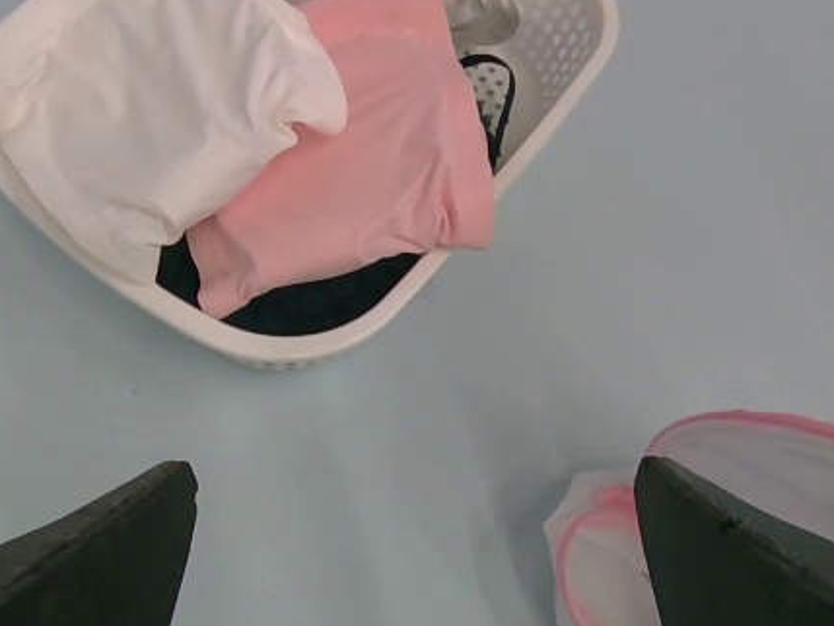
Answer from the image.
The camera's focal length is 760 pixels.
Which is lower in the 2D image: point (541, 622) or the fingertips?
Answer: Point (541, 622)
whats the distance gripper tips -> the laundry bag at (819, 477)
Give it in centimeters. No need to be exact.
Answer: ~22 centimeters
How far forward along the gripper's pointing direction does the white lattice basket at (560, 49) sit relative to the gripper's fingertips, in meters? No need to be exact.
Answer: ~0.39 meters
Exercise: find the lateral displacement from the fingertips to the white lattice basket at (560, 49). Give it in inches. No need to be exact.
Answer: Right 4 inches
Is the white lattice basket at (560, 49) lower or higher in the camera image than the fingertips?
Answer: Higher
